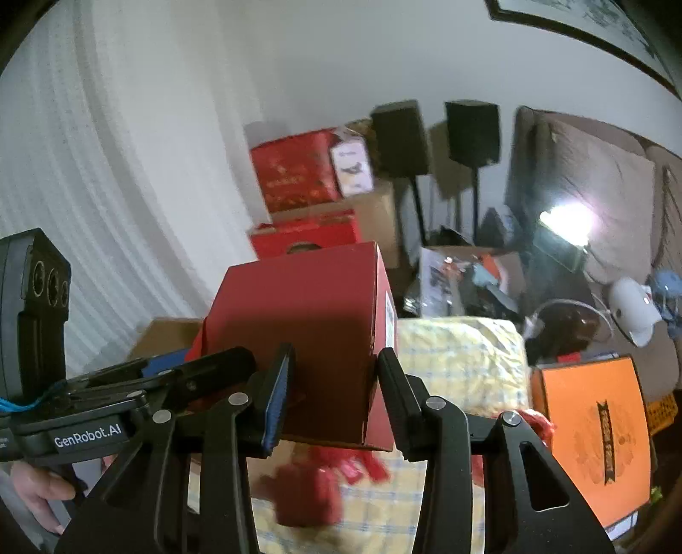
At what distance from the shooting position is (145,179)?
1.183 feet

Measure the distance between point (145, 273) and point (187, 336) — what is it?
0.544 ft

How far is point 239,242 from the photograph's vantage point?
25.30 inches

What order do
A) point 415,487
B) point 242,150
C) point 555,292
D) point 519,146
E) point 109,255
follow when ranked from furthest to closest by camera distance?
point 519,146, point 242,150, point 555,292, point 109,255, point 415,487

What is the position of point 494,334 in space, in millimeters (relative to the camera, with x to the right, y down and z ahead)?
(269, 87, 377)

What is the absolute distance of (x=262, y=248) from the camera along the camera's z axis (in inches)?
30.83

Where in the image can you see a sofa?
(596, 192)

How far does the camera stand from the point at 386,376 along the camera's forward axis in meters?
0.096

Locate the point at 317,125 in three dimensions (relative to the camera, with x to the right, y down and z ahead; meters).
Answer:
(-0.067, -0.610, 0.884)

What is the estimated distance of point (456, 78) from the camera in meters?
0.660

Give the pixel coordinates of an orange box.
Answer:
(596, 439)

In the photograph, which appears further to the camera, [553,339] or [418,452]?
[553,339]

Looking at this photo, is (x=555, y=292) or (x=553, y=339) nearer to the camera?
(x=553, y=339)

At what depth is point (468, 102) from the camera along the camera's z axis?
632 mm

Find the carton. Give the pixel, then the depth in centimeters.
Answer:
[307, 306], 13.8 centimeters

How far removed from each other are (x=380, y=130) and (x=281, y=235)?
1.394 ft

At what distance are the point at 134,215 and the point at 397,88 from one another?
922 mm

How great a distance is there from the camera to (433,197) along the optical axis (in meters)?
1.023

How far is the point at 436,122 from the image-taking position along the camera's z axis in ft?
2.639

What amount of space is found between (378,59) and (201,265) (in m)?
0.909
